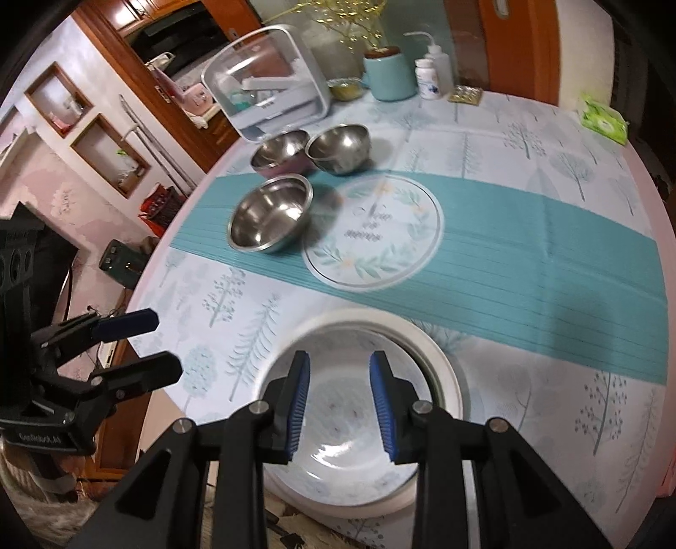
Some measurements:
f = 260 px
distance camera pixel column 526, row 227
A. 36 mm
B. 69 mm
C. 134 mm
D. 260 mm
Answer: D. 260 mm
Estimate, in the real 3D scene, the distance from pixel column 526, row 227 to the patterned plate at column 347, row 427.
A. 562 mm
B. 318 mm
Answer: B. 318 mm
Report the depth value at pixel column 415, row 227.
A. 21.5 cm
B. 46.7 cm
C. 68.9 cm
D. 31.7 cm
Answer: D. 31.7 cm
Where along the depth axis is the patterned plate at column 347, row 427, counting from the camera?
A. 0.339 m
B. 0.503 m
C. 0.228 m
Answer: C. 0.228 m
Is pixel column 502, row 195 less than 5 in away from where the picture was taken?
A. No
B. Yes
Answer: A. No
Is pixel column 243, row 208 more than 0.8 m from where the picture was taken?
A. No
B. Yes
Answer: A. No
